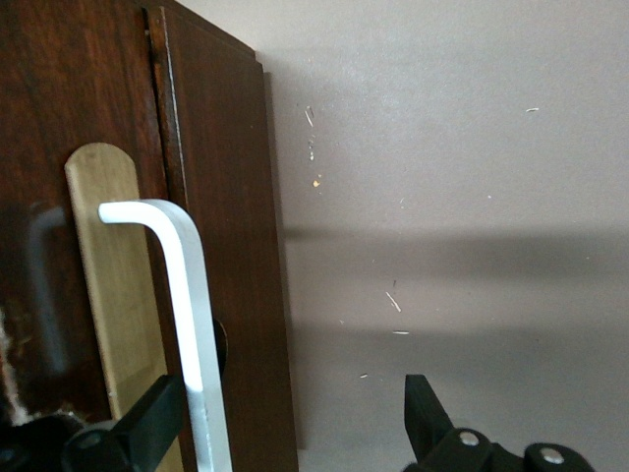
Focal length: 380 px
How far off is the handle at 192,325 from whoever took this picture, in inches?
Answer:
Around 5.3 in
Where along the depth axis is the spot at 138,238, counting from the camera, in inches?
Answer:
Around 6.0 in
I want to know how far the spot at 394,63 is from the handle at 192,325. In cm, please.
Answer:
Around 20.0 cm
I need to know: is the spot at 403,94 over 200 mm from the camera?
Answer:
Yes
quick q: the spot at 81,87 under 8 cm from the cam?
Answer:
No
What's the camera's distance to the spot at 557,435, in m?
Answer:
Around 0.258 m
